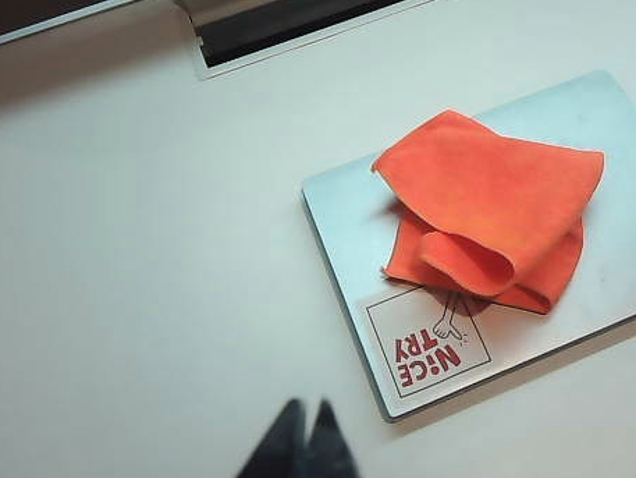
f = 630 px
Determine the physical width of the orange rag. Use cm. -> 17.0
